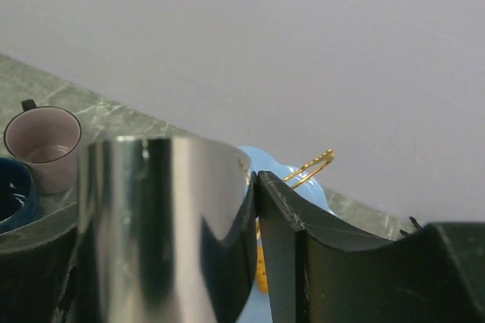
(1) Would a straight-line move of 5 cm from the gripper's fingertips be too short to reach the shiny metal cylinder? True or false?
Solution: True
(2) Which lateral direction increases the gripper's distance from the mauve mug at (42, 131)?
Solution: right
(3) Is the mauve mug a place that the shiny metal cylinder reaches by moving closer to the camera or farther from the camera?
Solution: farther
